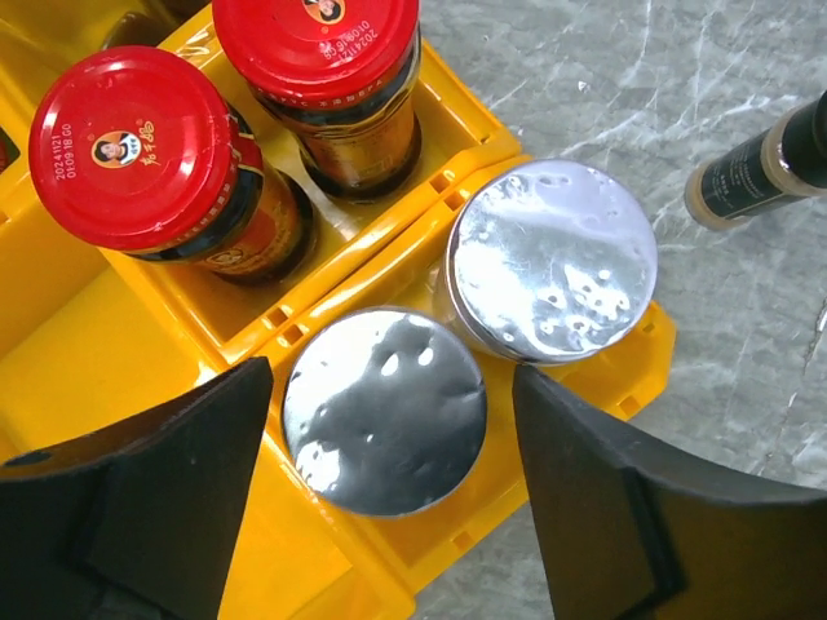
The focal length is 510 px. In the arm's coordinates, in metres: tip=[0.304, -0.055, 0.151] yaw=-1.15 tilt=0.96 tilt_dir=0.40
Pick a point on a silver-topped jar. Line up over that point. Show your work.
Silver-topped jar: at (383, 410)
Where the gripper would land: (391, 373)
Gap right in the image ≈ -0.002 m
Gap up in the image ≈ -0.009 m
Image right, in the arm's axes = (cos(yaw), sin(yaw)) = (cos(-1.15), sin(-1.15)) = (0.408, -0.913)
Image up, in the arm's axes = (-sin(yaw), cos(yaw)) = (0.913, 0.408)
Move = gap right * image right + gap up * image up = -0.002 * (0.408, -0.913) + (-0.009) * (0.913, 0.408) = (-0.009, -0.002) m
Target = tip + move = (0.304, -0.055) + (-0.009, -0.002) = (0.295, -0.057) m
Distance to move = sqrt((-0.009)^2 + (-0.002)^2) = 0.009 m
Lined up already (within 0.02 m)? 0.009 < 0.02, so yes
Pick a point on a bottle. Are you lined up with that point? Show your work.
Bottle: at (773, 171)
Where the gripper would land: (391, 373)
Gap right in the image ≈ 0.165 m
Gap up in the image ≈ 0.086 m
Image right, in the arm's axes = (cos(yaw), sin(yaw)) = (cos(-1.15), sin(-1.15)) = (0.408, -0.913)
Image up, in the arm's axes = (-sin(yaw), cos(yaw)) = (0.913, 0.408)
Move = gap right * image right + gap up * image up = 0.165 * (0.408, -0.913) + 0.086 * (0.913, 0.408) = (0.146, -0.116) m
Target = tip + move = (0.304, -0.055) + (0.146, -0.116) = (0.450, -0.171) m
Distance to move = sqrt(0.146^2 + (-0.116)^2) = 0.186 m
Lined up (within 0.02 m)? 0.186 >= 0.02, so no
